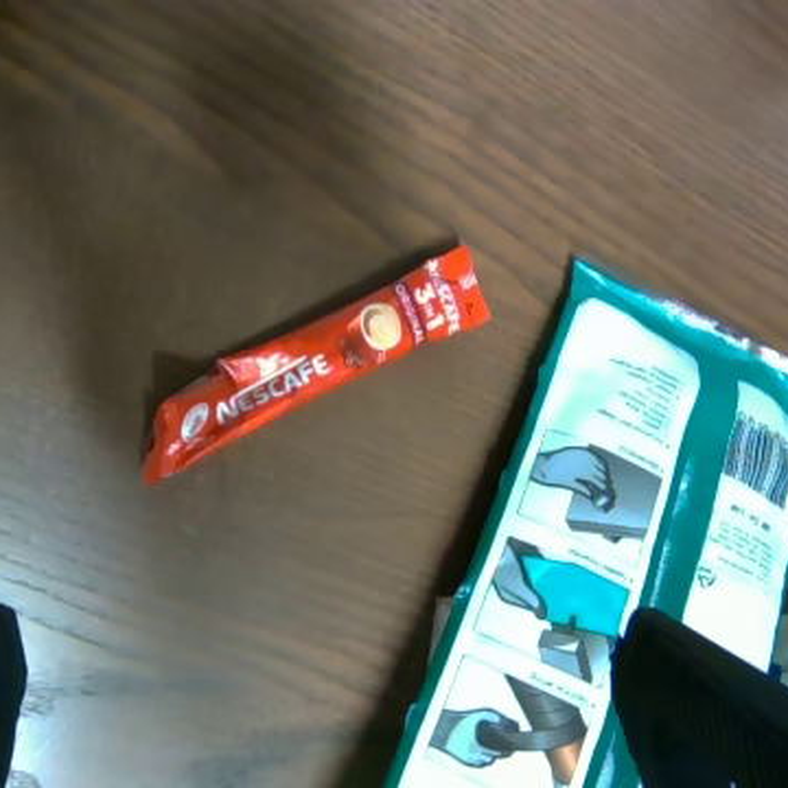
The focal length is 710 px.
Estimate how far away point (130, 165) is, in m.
0.265
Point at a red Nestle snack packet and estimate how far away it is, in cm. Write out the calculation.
Position in the image: (261, 381)
Endpoints: (291, 332), (321, 395)
Size in pixels = √((321 − 291)² + (395 − 332)²) = 70 px
Actual size ≈ 2.6 cm
Distance from the camera = focal length × actual size / size in pixels = 710 × 2.6 / 70 = 26.4 cm
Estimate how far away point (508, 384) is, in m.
0.310
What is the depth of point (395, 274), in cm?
29.5
